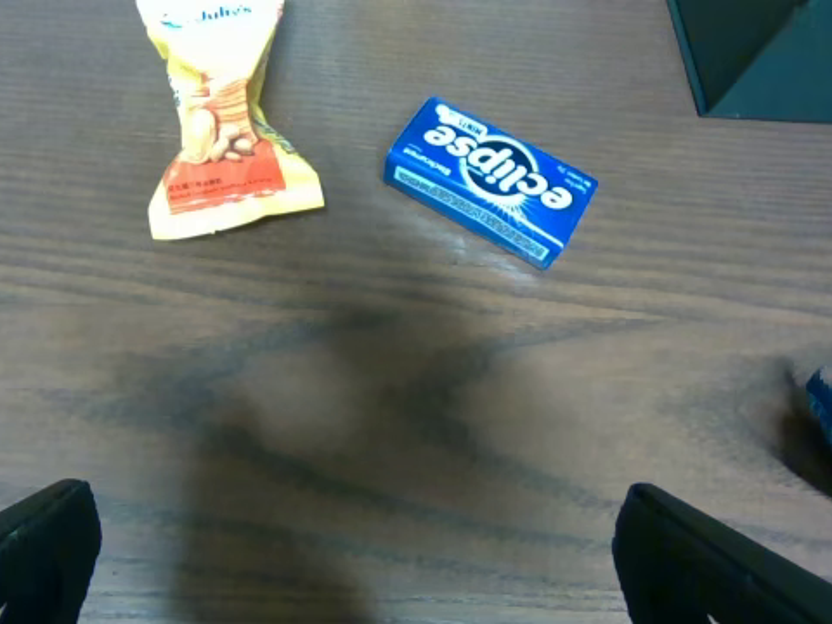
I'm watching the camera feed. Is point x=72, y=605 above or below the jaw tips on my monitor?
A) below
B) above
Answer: A
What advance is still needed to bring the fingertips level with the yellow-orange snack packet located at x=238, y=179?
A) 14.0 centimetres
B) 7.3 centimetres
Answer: A
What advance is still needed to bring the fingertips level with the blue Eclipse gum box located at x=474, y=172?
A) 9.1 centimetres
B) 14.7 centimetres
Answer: B
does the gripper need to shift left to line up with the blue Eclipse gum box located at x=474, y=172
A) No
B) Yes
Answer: A
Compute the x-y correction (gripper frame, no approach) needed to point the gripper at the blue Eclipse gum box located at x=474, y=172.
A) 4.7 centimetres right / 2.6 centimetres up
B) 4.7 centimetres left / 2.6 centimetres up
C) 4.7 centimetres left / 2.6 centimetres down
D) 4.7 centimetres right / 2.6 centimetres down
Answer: A
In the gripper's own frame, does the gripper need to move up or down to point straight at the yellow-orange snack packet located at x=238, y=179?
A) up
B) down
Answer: A
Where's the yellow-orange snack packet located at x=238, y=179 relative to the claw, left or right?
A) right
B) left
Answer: B
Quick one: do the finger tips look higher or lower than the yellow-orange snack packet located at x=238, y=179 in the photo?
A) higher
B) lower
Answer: B
